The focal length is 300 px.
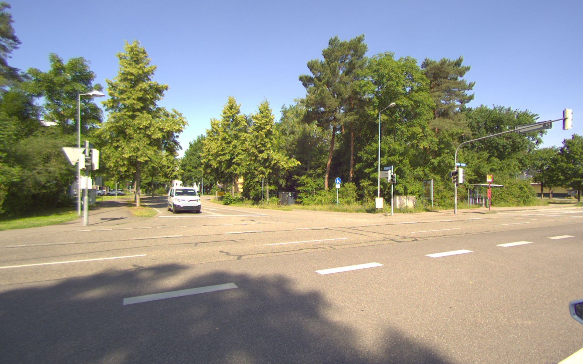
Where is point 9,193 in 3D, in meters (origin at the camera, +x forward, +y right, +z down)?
(17.07, -16.23, 0.51)

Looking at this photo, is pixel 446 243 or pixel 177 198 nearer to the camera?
pixel 446 243

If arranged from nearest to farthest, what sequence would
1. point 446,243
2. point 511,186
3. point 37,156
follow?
1. point 446,243
2. point 37,156
3. point 511,186

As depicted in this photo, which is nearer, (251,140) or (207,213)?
(207,213)

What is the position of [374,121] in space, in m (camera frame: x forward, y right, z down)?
(30.74, 8.33, -6.18)

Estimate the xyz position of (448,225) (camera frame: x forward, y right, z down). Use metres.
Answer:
(12.33, 6.38, 1.66)

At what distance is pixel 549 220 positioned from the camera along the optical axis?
14.7 metres

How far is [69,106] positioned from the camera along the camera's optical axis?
21.6 metres

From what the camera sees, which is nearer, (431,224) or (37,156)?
(431,224)

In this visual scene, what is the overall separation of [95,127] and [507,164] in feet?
169

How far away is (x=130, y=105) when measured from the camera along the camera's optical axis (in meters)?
24.0

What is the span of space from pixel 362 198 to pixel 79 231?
76.7 feet

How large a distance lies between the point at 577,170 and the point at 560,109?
114 ft

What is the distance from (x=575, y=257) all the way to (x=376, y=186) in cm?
1911

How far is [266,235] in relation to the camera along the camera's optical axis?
9.64 m

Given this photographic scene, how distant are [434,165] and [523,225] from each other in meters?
23.4

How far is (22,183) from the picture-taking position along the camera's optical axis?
16.1m

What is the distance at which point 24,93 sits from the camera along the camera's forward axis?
1009 inches

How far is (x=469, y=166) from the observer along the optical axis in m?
37.7

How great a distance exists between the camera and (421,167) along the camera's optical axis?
36583mm

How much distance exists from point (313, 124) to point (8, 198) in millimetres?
33191

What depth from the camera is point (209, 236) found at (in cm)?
940

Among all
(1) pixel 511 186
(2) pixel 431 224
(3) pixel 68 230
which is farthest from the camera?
(1) pixel 511 186
